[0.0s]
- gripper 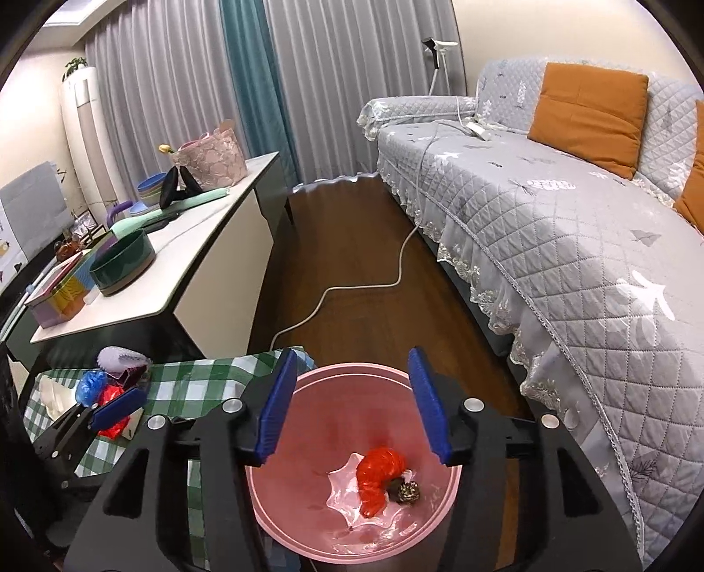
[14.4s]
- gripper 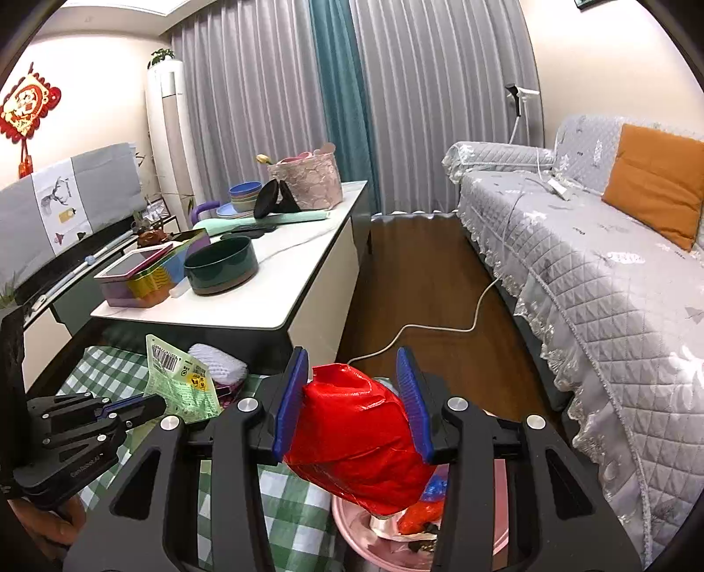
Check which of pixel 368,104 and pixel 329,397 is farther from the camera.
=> pixel 368,104
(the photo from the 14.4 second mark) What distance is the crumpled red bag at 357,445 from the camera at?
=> 9.3 cm
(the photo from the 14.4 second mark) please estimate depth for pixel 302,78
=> 158.0 cm
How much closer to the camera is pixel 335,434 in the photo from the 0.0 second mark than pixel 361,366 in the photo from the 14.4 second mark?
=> 39.4 cm
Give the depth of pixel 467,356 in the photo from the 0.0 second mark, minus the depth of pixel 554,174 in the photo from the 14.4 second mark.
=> -54.2 cm
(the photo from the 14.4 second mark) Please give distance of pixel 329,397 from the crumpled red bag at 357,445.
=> 2.2 cm
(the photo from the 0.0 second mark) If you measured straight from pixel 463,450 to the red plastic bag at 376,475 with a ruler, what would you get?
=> 40.8 cm
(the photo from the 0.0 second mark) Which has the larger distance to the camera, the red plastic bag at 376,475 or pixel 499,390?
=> pixel 499,390
